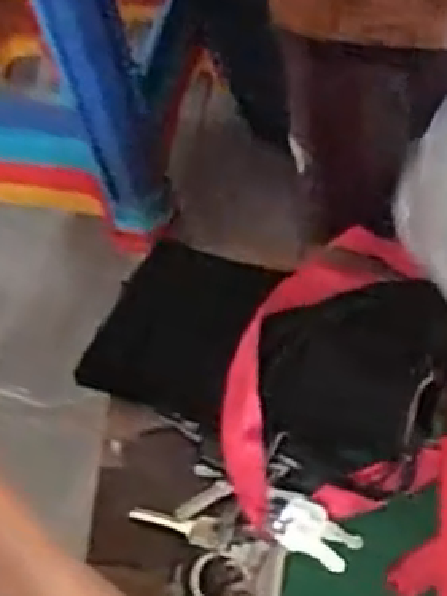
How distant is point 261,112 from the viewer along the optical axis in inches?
52.36

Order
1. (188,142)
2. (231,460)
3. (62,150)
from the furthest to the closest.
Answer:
(188,142) → (62,150) → (231,460)

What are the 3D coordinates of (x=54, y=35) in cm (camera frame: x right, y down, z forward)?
(-16.2, -25.3, 96.7)

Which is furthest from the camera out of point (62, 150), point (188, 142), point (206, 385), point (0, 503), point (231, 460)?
point (188, 142)

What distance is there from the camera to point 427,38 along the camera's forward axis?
475mm

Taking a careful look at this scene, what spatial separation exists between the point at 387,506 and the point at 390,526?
0.01 metres

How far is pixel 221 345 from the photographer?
1.827ft

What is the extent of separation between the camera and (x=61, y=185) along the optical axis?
1135 millimetres

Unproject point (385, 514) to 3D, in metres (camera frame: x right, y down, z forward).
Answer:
(0.083, 0.110, 0.493)

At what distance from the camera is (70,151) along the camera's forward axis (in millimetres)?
1083

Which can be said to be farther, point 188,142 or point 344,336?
point 188,142

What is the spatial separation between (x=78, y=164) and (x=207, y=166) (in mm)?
330

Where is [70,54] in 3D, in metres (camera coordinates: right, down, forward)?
(-0.149, -0.238, 0.982)

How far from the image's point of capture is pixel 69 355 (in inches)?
51.25

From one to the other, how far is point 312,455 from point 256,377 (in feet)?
0.17

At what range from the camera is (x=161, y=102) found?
3.348 feet

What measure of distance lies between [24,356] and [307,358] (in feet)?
2.77

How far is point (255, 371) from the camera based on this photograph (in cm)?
52.0

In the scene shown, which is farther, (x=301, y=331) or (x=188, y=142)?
(x=188, y=142)

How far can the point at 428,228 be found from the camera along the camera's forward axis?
457 mm

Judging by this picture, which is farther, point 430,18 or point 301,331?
point 301,331

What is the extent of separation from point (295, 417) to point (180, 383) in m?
0.07

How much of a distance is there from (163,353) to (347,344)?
106 mm
